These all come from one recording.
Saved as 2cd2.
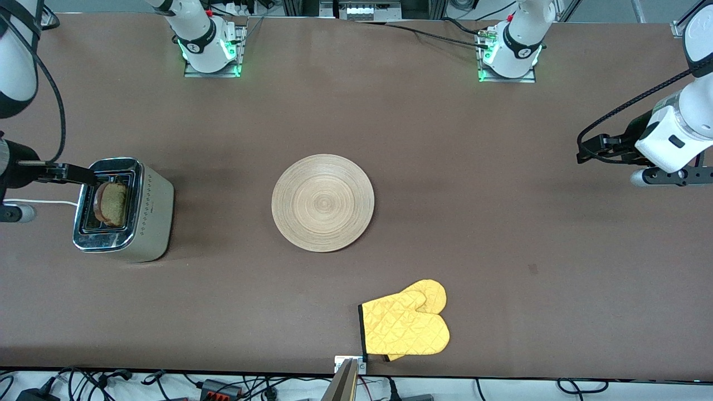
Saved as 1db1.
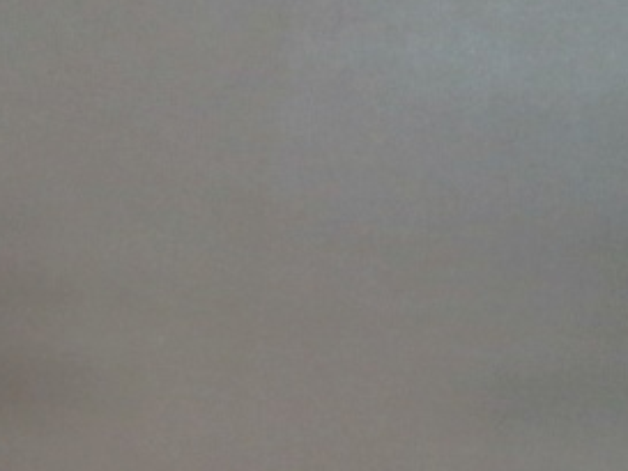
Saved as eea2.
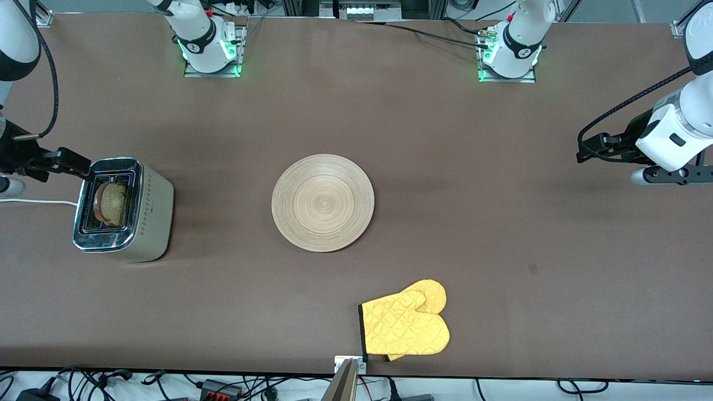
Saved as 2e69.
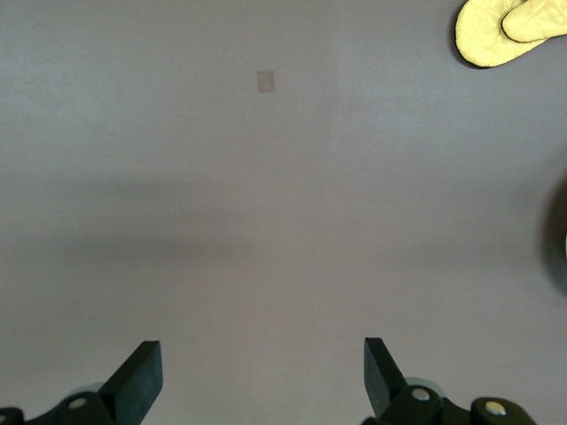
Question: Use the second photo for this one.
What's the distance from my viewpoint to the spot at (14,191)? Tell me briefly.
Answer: The depth is 0.491 m.

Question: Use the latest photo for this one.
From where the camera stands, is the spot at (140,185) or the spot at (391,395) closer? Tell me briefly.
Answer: The spot at (391,395), by the look of it.

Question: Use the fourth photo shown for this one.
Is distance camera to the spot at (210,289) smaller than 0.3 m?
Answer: No.

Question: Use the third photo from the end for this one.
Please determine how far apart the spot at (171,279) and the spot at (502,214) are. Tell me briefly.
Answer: Estimated: 0.197 m.

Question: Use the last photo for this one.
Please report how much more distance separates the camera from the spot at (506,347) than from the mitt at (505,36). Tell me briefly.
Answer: Something like 0.138 m.

